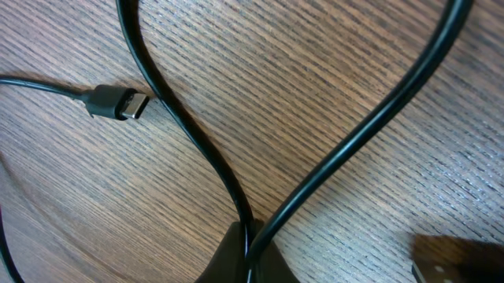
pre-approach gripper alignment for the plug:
left by 41 millimeters, then up by 49 millimeters
